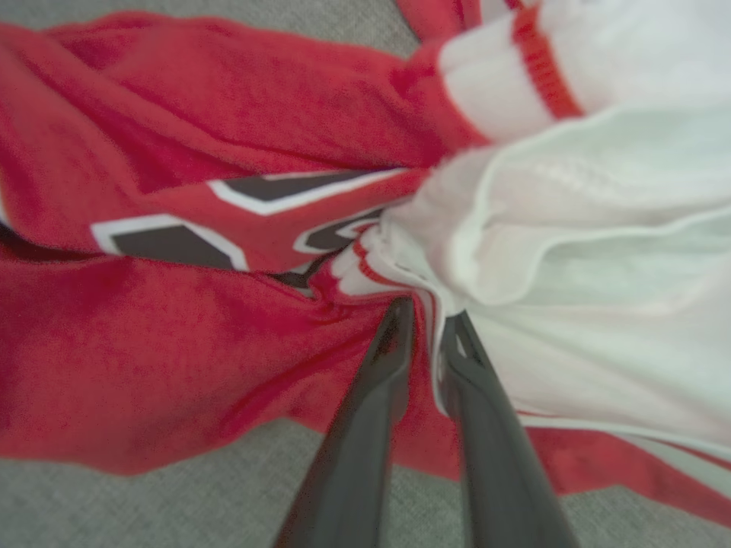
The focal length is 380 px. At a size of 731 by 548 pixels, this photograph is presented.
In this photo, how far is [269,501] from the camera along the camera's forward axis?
0.356ft

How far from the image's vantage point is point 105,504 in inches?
4.43

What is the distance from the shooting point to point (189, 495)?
0.361 feet

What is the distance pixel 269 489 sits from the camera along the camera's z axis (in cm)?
10.9

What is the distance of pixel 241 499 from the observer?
10.9 cm

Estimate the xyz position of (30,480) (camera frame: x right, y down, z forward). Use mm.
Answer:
(-97, 60, 115)

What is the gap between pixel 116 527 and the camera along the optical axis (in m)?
0.11

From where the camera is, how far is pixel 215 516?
0.362 ft

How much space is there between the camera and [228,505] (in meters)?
0.11

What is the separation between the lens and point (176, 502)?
110mm

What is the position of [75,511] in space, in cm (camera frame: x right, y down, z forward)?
(-8.3, 6.9, 11.3)
